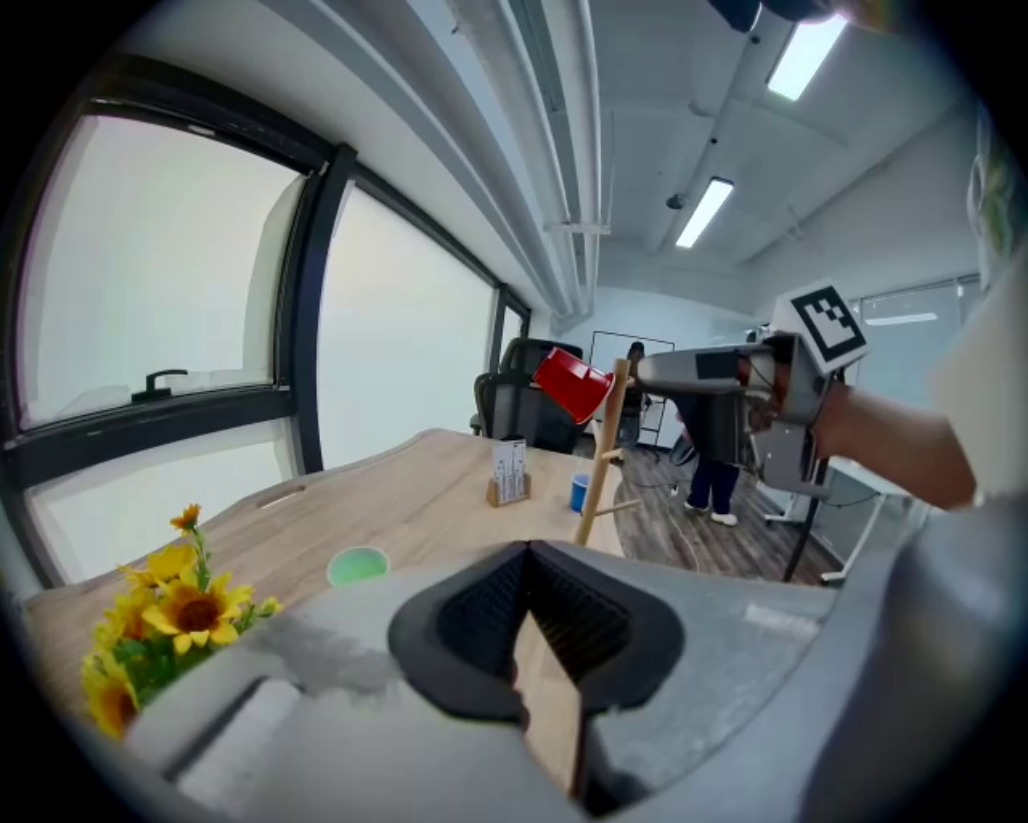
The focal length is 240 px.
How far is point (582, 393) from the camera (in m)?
0.27
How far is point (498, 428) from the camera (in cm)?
106.2
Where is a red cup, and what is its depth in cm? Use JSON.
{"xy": [580, 386], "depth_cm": 26.5}
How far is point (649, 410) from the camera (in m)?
3.40
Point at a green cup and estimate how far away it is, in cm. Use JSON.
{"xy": [355, 565], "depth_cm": 24.3}
